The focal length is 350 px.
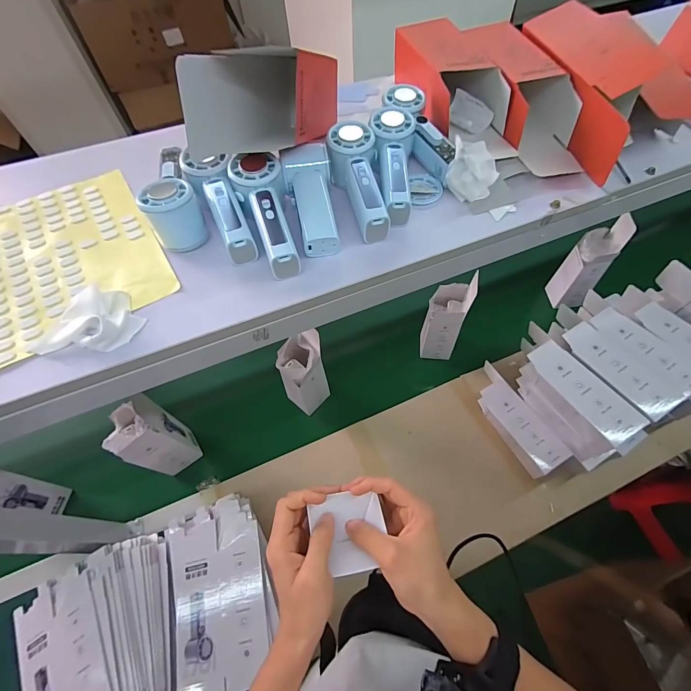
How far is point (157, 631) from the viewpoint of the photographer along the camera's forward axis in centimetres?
53.5

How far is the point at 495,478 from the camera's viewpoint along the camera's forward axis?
718 mm

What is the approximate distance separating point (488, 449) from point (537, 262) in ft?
1.681

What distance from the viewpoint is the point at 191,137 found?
1.108 ft

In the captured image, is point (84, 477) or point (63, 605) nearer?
point (63, 605)

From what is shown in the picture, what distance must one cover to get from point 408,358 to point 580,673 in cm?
97.9

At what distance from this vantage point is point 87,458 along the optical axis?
0.745 meters

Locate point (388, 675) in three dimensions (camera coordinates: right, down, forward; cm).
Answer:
(4.5, 33.8, 35.4)

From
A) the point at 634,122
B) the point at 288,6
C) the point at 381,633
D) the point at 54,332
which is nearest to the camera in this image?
the point at 54,332

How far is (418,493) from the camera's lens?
2.396 ft

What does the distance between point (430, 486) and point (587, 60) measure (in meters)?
0.724

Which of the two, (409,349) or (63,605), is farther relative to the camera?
(409,349)

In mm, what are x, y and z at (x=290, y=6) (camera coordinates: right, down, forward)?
(-215, -1346, 1445)

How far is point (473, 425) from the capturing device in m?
0.757

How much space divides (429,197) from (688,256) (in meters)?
1.031

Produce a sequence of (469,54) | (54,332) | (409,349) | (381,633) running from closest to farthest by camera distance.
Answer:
(54,332)
(381,633)
(469,54)
(409,349)

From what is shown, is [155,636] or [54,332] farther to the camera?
[155,636]

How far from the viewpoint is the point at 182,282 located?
1.314ft

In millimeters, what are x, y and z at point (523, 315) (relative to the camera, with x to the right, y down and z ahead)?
(496, -81, 964)

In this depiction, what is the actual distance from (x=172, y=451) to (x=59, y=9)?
240.2 cm

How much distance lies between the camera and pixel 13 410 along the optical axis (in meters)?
0.345

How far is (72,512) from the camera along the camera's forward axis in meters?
0.723

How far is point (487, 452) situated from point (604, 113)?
0.595 m
